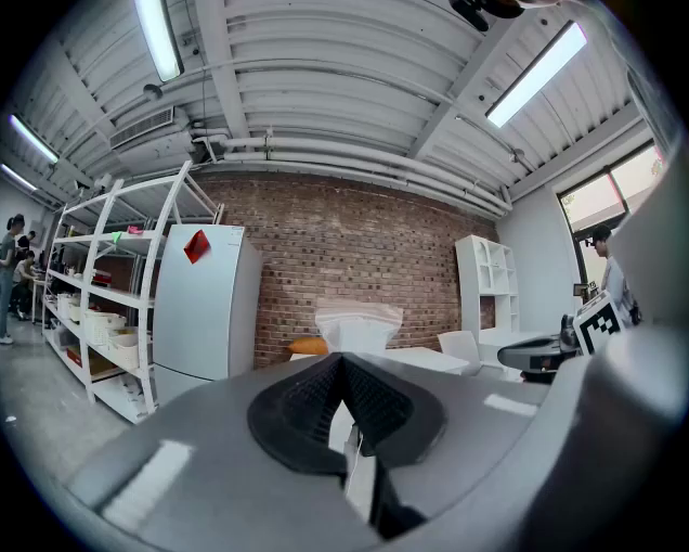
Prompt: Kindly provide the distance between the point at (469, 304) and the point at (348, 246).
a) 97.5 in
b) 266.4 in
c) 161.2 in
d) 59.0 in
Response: d) 59.0 in

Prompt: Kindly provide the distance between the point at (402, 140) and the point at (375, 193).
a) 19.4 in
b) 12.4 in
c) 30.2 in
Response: c) 30.2 in

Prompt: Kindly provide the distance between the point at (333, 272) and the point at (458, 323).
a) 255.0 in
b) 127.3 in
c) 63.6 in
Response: c) 63.6 in

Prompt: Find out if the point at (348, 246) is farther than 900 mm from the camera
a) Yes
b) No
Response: a) Yes

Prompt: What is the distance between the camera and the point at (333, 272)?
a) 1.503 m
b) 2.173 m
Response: a) 1.503 m

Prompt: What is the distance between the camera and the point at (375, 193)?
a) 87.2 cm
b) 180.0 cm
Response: b) 180.0 cm

